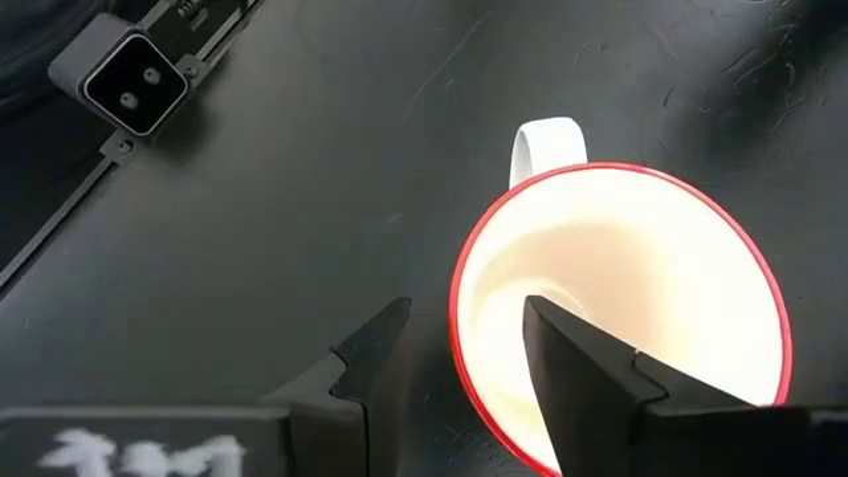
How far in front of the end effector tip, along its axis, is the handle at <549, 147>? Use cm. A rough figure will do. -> Projected onto the approach axis, the distance from the fingertips to the handle at <549, 147> comes to 4 centimetres.
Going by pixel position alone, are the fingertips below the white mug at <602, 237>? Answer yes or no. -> Yes.
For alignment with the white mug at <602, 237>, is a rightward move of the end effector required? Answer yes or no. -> Yes
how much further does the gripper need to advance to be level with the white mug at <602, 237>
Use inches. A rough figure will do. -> The approach-axis offset between the TCP and the white mug at <602, 237> is 1 inch.
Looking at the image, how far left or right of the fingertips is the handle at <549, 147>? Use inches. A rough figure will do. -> I need to move sideways to line up with the handle at <549, 147>, and the move is 1 inch right.
